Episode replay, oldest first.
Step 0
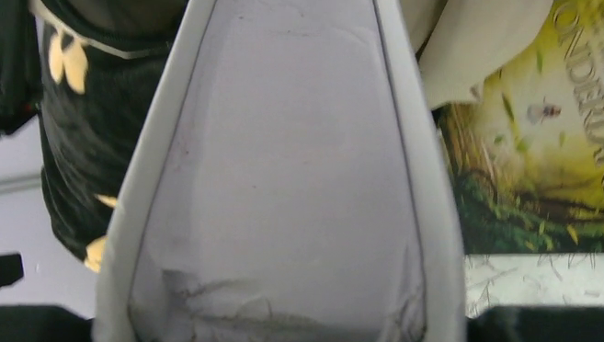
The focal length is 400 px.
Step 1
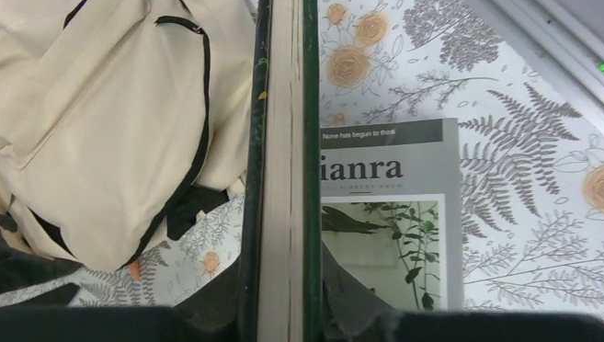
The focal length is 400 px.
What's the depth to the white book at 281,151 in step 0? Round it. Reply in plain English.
Depth: 9 cm.
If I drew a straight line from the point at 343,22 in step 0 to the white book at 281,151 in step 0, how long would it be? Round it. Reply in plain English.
I'd say 4 cm.
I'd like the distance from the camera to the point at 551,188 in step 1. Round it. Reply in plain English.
The point at 551,188 in step 1 sits about 32 cm away.
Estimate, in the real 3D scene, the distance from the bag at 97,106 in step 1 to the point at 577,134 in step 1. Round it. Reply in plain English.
Approximately 43 cm.
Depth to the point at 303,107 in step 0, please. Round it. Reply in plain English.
Maybe 9 cm.
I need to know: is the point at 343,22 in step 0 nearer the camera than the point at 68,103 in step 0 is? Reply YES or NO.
YES
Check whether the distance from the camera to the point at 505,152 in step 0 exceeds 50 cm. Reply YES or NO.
NO
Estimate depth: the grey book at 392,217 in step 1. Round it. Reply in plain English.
Somewhere near 32 cm.
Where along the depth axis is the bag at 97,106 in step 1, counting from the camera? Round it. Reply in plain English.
Approximately 39 cm.
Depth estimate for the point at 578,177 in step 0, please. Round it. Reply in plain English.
Estimated at 19 cm.
